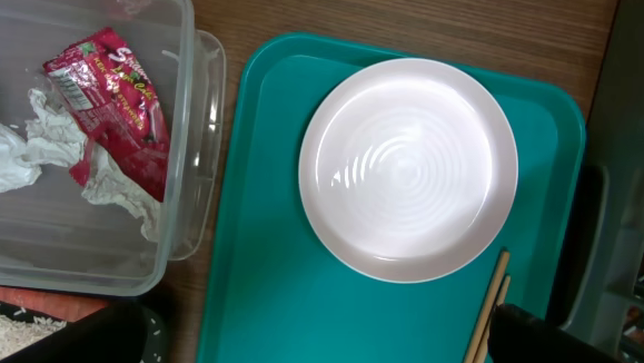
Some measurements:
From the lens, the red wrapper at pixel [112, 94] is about 27.6 cm away.
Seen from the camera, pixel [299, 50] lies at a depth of 30.5 cm.
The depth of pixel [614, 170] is 30.1 cm.
